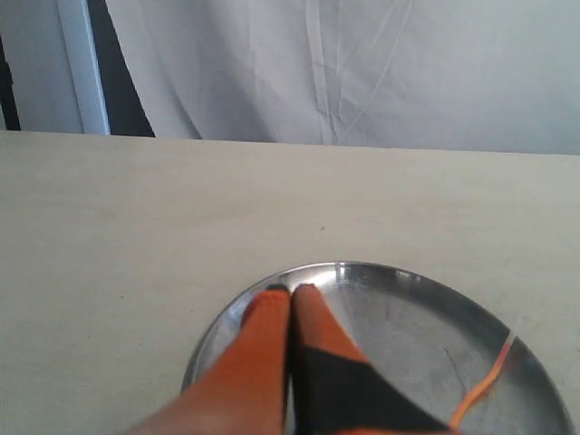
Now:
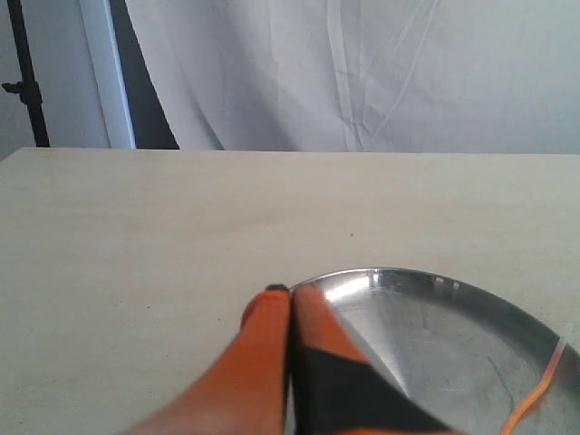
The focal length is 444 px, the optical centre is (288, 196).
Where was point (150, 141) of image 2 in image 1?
[125, 126]
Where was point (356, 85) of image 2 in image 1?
[333, 78]
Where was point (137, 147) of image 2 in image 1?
[111, 133]
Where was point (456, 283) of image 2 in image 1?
[418, 277]
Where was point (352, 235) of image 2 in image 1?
[323, 228]
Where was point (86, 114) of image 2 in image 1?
[59, 96]
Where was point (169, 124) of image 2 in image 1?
[144, 110]
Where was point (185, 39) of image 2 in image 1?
[162, 25]
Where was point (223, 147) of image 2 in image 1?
[200, 135]
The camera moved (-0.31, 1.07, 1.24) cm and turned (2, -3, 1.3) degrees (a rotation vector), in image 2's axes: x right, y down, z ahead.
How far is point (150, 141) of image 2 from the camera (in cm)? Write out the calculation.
Same point in image 1: (125, 126)
Lens distortion: small
Corrected for the turn = (125, 126) rotated by (-2, 3, -1.3) degrees = (150, 146)
Shift in y = 146 - 141 = 5 px, too small to triangulate
Estimated depth: about 98.3 cm
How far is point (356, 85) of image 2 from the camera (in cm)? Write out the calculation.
Same point in image 1: (333, 78)
Lens distortion: small
Corrected for the turn = (333, 78) rotated by (-2, 3, -1.3) degrees = (354, 92)
Shift in y = 92 - 85 = 7 px, too small to triangulate
Estimated depth: about 80.4 cm
